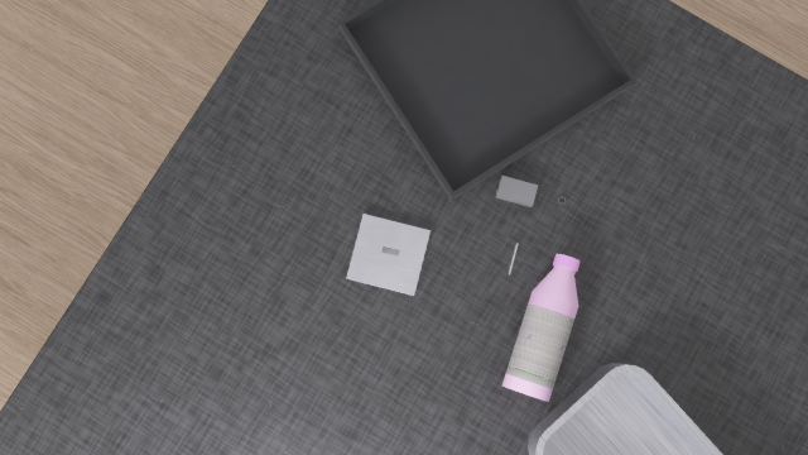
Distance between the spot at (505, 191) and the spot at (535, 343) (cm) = 18.8
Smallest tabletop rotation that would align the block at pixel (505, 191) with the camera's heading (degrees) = 76
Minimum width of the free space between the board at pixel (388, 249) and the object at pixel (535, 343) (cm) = 13.1
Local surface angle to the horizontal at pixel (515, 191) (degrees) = 0
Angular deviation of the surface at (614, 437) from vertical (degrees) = 90
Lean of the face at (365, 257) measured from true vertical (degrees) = 90
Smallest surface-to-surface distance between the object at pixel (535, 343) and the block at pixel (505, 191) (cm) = 6.6
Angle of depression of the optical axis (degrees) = 83
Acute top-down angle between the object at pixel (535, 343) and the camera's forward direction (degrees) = 18
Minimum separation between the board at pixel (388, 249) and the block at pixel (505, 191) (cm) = 9.0
